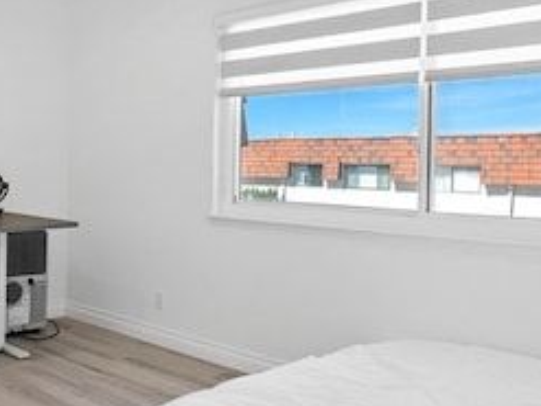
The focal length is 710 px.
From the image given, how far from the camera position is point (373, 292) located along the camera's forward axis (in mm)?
3670

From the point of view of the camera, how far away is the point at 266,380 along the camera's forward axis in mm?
2538

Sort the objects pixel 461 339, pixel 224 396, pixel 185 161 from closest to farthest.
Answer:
pixel 224 396, pixel 461 339, pixel 185 161

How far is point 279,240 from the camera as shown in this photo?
4021 millimetres

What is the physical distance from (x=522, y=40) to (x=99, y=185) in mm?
2865

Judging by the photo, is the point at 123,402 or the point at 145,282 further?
the point at 145,282

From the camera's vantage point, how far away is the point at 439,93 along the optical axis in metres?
3.62

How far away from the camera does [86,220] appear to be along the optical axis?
5.10 m

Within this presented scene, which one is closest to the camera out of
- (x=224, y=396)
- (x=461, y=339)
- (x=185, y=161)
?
(x=224, y=396)

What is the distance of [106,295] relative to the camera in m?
4.95

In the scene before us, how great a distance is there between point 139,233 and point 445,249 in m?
2.10

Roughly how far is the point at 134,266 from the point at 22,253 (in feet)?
2.52

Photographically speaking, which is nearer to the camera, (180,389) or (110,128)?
(180,389)

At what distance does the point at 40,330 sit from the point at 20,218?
806 mm

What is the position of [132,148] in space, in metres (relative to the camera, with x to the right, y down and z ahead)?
(-0.94, -0.37, 4.77)

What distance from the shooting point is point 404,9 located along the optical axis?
3.62 meters

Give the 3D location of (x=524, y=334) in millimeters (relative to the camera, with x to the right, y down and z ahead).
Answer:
(1035, 562, 3236)

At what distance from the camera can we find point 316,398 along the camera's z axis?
7.94 feet

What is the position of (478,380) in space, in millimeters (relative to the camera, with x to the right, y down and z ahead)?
(719, 640, 2706)

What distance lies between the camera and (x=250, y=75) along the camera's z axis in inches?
165

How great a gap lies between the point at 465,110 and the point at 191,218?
67.0 inches

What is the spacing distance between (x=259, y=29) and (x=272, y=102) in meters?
0.41

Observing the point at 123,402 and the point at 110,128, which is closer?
the point at 123,402
